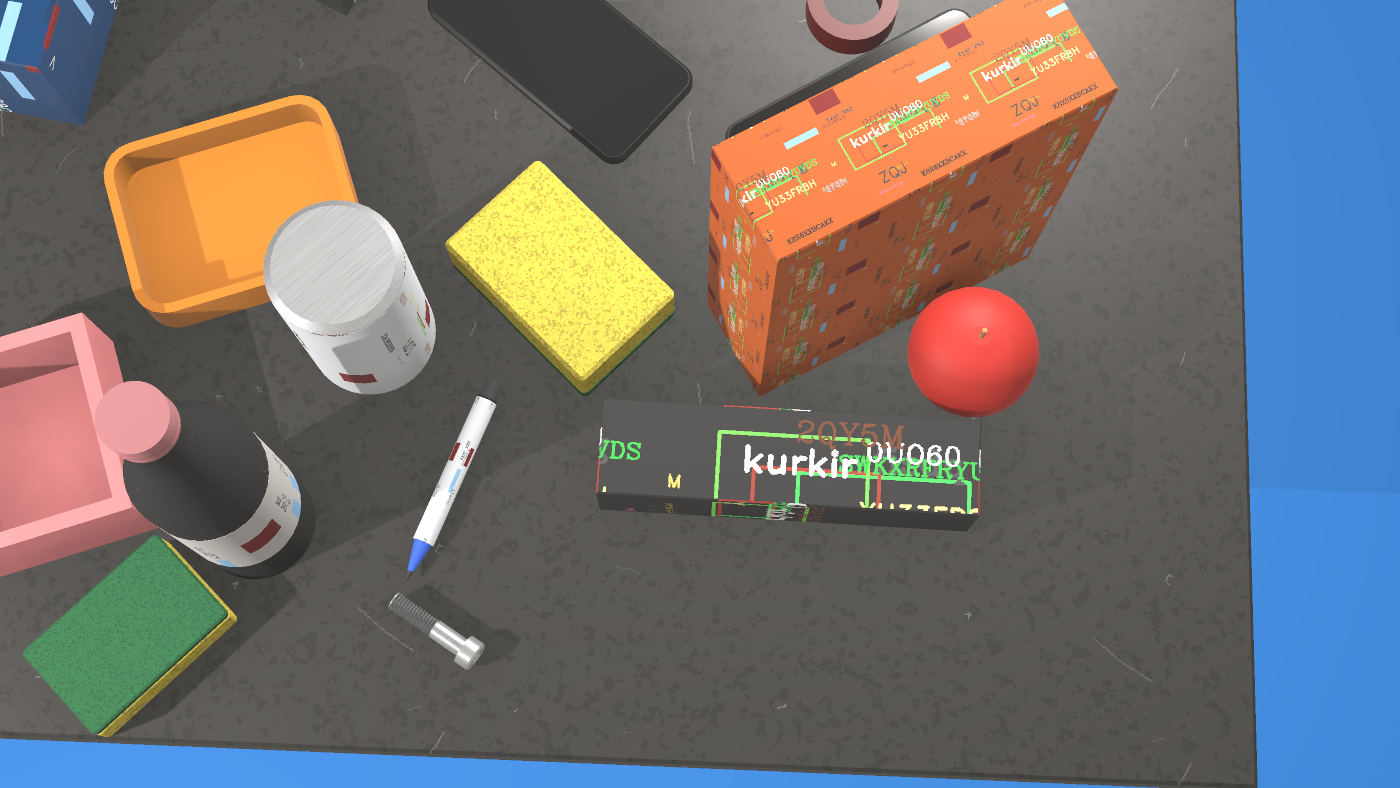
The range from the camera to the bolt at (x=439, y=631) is 977 millimeters.
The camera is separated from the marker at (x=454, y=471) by 998 millimeters.
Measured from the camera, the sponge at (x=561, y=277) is 999 millimeters away.
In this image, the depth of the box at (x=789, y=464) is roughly 965 millimeters.
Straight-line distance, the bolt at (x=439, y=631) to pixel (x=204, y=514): 165 millimeters.
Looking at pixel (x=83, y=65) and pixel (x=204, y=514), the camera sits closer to pixel (x=204, y=514).
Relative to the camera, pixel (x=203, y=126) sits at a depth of 1026 millimeters.
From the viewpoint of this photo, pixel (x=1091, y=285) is 1035 millimeters away.
